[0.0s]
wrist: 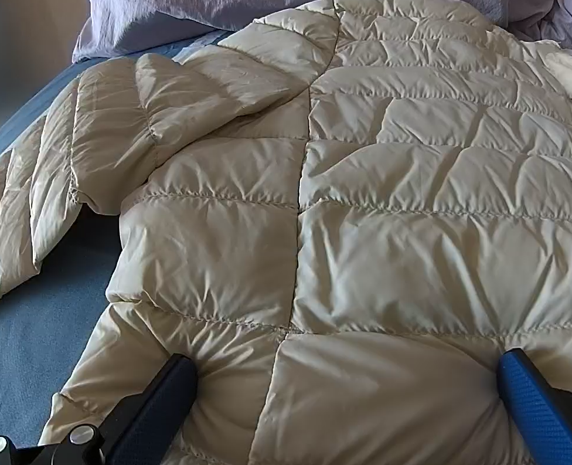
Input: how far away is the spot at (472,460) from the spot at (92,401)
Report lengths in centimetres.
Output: about 10.5 centimetres
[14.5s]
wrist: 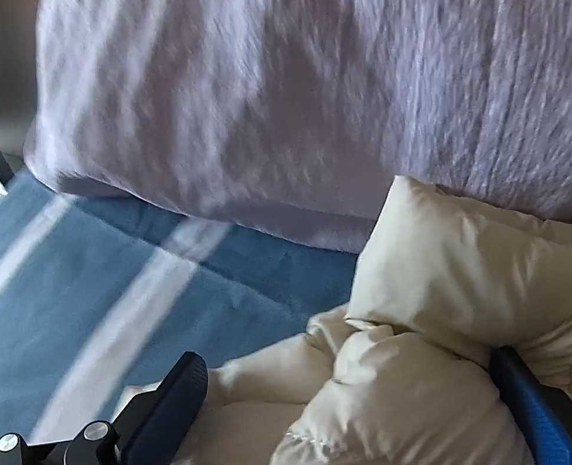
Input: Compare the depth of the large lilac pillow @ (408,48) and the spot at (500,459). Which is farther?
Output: the large lilac pillow @ (408,48)
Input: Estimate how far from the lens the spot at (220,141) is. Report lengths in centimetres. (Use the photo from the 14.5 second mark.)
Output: about 13.7 centimetres
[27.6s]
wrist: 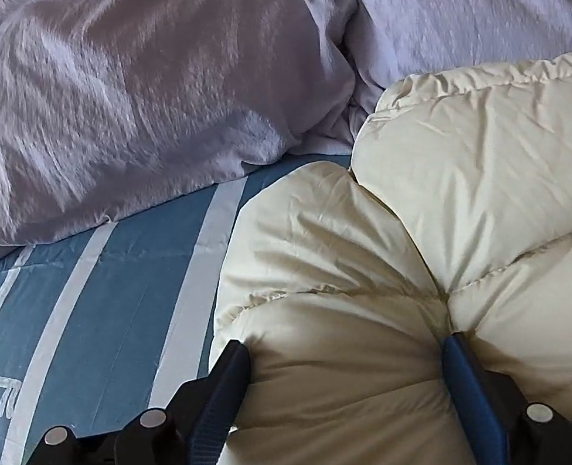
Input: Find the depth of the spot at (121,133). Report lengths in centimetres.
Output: about 26.6 centimetres
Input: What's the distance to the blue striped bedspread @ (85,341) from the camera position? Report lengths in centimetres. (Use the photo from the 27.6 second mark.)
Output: about 21.9 centimetres
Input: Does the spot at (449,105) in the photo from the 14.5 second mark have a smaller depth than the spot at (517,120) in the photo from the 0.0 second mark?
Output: yep
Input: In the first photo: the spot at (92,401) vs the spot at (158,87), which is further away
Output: the spot at (158,87)
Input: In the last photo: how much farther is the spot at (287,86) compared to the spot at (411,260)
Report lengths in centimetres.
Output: about 16.6 centimetres
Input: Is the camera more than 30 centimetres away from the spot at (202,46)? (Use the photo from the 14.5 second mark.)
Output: nope
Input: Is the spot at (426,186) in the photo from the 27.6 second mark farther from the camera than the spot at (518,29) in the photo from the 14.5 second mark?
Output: yep
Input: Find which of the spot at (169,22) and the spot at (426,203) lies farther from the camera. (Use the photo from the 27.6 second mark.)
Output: the spot at (169,22)
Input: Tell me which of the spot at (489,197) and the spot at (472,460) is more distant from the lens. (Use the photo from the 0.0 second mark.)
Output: the spot at (489,197)
